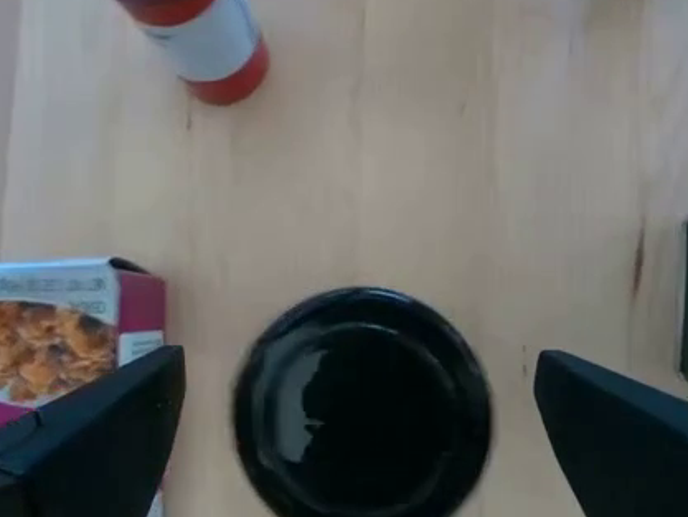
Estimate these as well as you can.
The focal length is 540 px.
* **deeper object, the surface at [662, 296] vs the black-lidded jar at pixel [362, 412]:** the surface at [662, 296]
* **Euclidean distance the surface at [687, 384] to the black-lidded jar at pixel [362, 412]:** 6.0 inches
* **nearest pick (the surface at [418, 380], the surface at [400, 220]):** the surface at [418, 380]
